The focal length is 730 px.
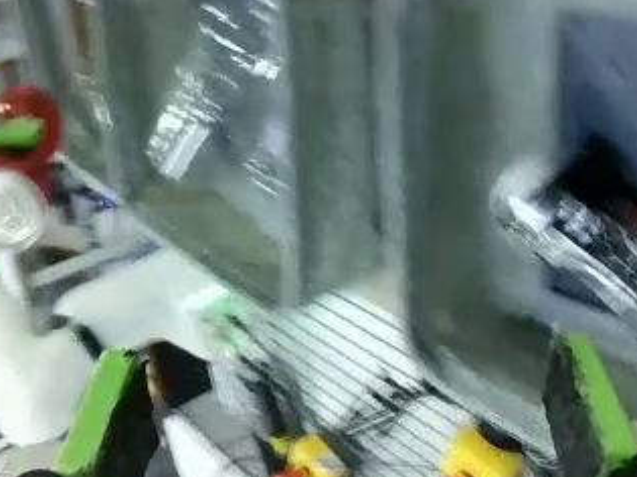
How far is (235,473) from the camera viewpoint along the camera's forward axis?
1.14m

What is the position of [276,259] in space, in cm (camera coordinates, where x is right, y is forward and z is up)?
(-3.0, 51.2, -1.5)

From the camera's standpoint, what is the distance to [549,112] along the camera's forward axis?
35.1 cm

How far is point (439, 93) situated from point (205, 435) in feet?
3.33

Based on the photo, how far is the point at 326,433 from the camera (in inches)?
40.75

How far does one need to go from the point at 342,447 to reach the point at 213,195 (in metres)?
0.53

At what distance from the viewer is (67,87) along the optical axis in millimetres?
876

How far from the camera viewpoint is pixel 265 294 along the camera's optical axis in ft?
1.53

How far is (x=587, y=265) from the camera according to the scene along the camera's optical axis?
1.036ft

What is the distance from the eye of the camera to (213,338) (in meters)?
1.05

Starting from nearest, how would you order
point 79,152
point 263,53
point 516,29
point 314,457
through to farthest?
1. point 516,29
2. point 263,53
3. point 79,152
4. point 314,457

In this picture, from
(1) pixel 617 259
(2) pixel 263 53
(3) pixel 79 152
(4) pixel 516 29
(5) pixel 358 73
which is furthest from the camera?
(3) pixel 79 152

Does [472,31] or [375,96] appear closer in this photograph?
[472,31]

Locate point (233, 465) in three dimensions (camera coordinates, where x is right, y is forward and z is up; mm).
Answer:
(-138, 1156, -373)

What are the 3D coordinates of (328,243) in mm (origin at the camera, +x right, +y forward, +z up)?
(6, 416, -3)

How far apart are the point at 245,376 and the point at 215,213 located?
1.780ft

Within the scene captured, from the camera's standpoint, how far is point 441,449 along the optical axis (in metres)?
0.82

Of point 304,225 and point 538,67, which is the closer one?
point 538,67

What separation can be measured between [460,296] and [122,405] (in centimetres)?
31.1

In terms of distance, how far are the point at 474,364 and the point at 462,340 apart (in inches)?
0.98

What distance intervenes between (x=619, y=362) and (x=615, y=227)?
104mm

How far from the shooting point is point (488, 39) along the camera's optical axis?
348mm

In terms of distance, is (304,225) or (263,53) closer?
(304,225)
